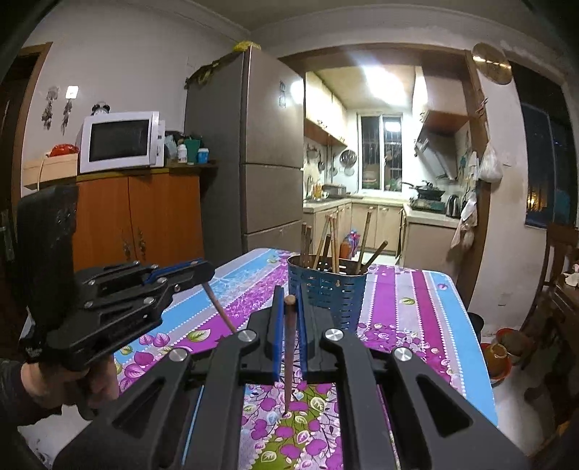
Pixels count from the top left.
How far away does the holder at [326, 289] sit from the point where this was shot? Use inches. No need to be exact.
15
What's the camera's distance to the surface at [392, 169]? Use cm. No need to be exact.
329
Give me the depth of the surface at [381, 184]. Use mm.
3421
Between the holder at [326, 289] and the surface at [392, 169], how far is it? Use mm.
3565
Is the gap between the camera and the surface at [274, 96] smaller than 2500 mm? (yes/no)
Yes
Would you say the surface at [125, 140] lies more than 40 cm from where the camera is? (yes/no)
Yes
